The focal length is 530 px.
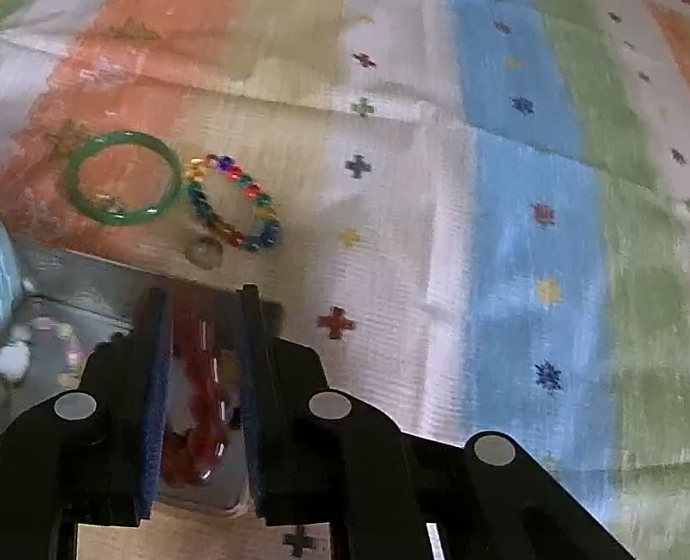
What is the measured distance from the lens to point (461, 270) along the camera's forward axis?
1.080 feet

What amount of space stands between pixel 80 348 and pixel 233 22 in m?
0.296

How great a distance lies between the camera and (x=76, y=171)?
0.300 m

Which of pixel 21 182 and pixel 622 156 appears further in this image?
pixel 622 156

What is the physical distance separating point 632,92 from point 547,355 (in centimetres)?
33.4

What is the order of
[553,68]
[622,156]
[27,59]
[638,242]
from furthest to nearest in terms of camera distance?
[553,68], [622,156], [638,242], [27,59]

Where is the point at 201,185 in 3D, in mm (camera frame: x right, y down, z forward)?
(-89, -58, 319)

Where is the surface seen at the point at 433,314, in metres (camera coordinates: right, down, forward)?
(0.052, 0.021, 0.310)

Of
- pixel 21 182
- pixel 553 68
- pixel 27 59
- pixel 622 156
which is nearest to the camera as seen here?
pixel 21 182

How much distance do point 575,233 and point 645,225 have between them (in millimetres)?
86

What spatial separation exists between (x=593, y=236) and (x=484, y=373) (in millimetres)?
148

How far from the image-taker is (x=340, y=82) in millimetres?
381

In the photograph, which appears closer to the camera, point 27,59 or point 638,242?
point 27,59

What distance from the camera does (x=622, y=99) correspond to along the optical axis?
467 millimetres

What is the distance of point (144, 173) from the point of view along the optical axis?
0.314 meters

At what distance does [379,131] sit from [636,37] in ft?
1.435

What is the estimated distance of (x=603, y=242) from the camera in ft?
1.213

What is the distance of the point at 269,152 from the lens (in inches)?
13.40

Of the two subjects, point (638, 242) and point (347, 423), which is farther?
point (638, 242)

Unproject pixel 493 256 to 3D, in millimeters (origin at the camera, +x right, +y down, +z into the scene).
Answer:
(98, -12, 339)

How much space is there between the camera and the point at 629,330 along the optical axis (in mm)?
341

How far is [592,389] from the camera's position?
12.33 inches

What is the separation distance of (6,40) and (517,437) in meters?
0.463
